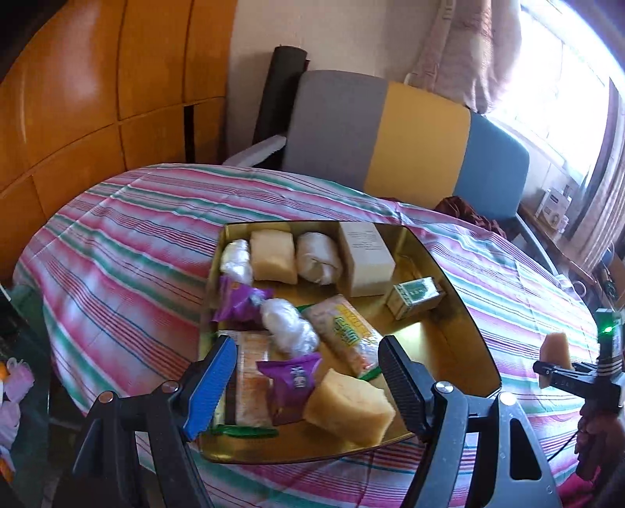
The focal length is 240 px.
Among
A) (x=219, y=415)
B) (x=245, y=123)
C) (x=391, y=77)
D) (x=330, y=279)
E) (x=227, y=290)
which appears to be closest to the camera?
(x=219, y=415)

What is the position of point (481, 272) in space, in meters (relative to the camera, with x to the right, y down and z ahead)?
(0.345, 0.001, 0.386)

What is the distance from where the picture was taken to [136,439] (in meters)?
0.14

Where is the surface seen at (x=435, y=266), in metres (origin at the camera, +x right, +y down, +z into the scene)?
(0.170, -0.007, 0.285)

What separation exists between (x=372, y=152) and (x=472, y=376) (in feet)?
2.94

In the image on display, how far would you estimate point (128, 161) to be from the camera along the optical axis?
653mm

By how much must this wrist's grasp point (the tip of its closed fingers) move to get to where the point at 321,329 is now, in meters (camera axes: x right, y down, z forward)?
(0.015, 0.023, 0.108)

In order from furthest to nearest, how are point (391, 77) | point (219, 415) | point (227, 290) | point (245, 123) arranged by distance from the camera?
point (245, 123), point (391, 77), point (227, 290), point (219, 415)

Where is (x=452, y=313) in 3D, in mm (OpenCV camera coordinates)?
(176, 51, 250)

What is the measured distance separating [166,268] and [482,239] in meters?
0.67

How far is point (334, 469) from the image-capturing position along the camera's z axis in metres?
0.15

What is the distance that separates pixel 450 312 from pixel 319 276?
0.557 feet

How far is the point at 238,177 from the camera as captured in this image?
0.51 meters

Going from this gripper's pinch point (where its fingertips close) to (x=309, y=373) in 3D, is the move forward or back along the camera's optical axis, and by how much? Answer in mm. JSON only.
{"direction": "forward", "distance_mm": 53}

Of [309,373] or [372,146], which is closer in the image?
[309,373]

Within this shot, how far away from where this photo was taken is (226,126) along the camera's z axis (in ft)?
3.88

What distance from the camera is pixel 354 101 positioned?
0.78 metres

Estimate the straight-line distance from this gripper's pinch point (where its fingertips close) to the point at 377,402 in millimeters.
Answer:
74

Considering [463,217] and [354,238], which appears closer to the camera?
[354,238]

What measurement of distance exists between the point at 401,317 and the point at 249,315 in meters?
0.17

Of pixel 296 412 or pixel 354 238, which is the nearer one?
pixel 296 412

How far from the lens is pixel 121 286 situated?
10.21 inches

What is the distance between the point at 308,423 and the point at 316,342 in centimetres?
8.0

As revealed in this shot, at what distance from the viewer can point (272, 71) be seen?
2.725 feet

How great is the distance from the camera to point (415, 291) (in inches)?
10.25

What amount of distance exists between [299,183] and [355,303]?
0.33 meters

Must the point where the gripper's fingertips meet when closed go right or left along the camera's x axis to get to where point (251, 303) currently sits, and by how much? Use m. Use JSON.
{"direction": "left", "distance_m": 0.055}
